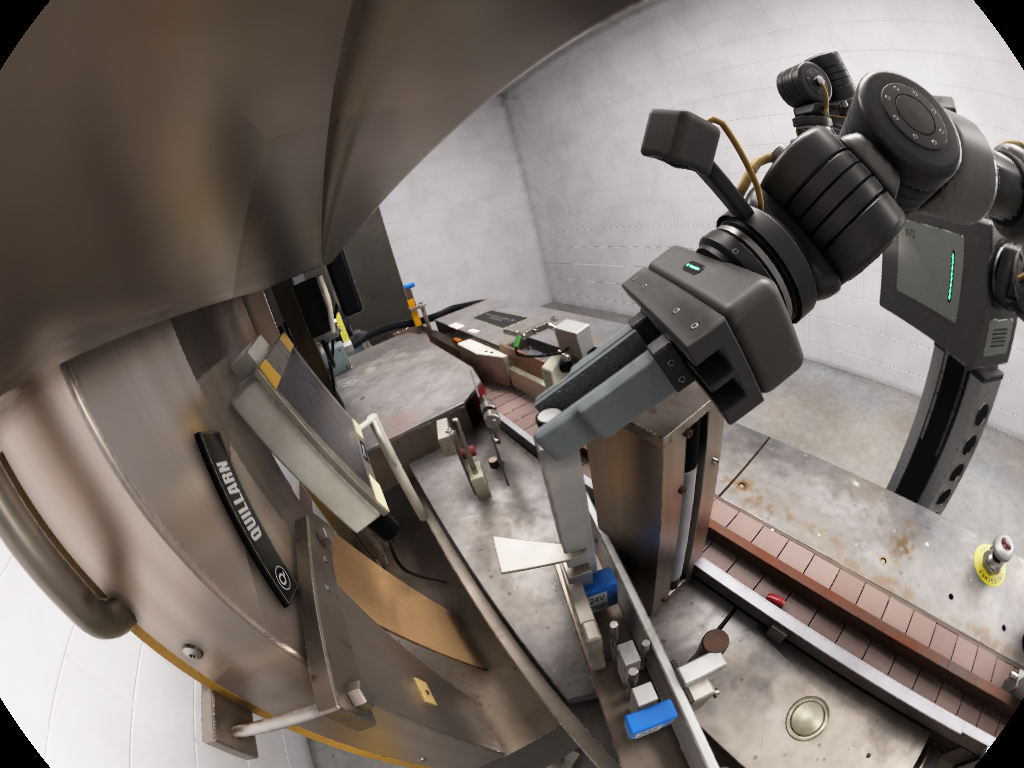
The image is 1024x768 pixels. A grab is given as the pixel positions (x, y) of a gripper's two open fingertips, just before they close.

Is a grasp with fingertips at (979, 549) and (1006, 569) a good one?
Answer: Yes

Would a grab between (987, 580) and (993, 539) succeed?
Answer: Yes

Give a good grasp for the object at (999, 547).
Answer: [[975, 547], [1009, 573]]

